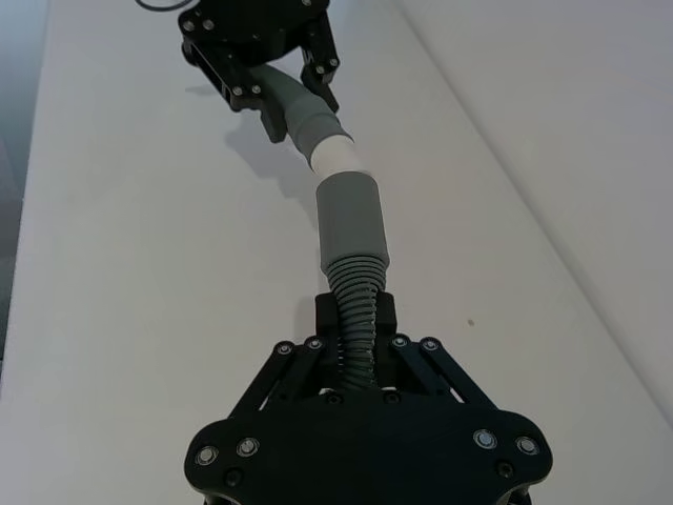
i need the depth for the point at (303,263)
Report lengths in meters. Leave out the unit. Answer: 0.320
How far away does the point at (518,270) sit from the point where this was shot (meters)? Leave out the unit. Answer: 0.371
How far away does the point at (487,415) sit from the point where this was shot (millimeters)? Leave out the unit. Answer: 112
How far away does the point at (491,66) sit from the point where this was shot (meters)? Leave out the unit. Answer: 0.491
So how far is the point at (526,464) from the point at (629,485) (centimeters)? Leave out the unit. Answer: 26.6
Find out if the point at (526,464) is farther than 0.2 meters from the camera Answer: no
